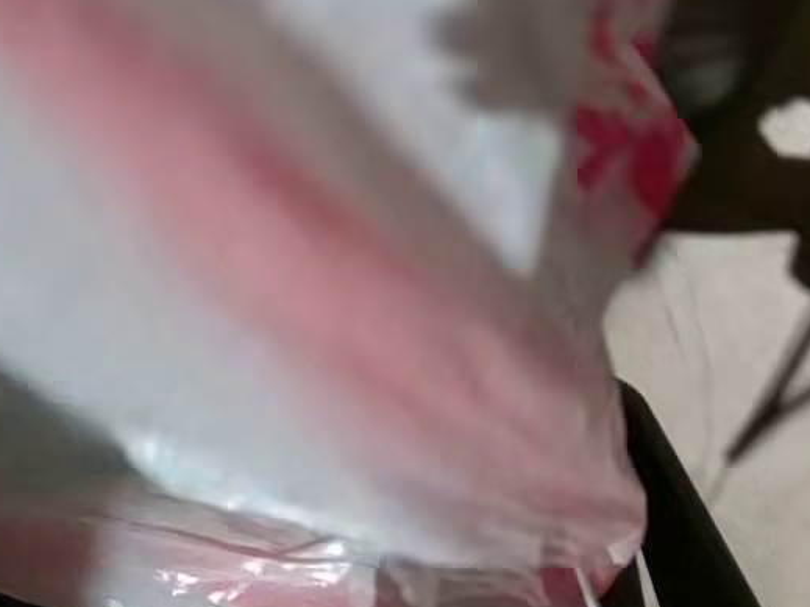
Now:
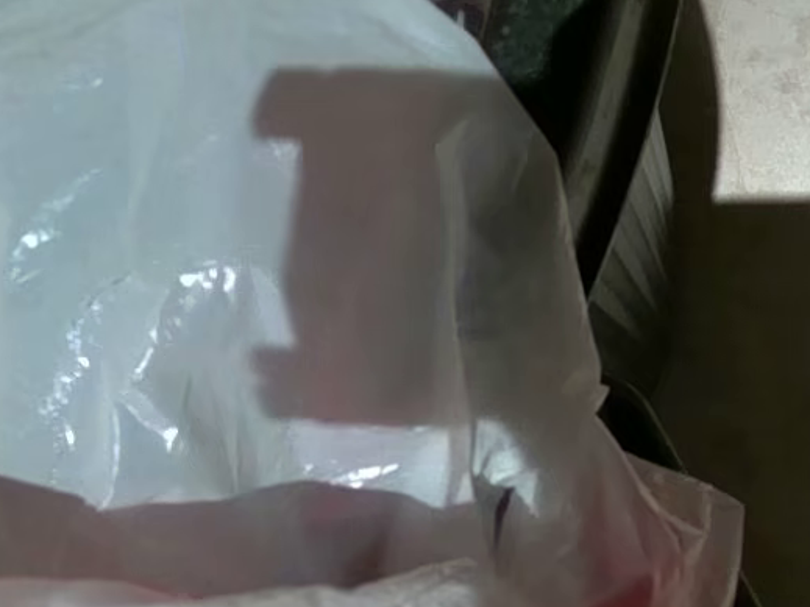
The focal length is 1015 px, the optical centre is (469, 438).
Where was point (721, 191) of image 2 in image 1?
out of view
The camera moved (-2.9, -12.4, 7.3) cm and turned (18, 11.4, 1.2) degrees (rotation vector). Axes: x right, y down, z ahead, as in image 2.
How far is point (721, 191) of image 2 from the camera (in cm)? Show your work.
In image 1: out of view, so can't triangulate
Depth by eye ≈ 33.9 cm
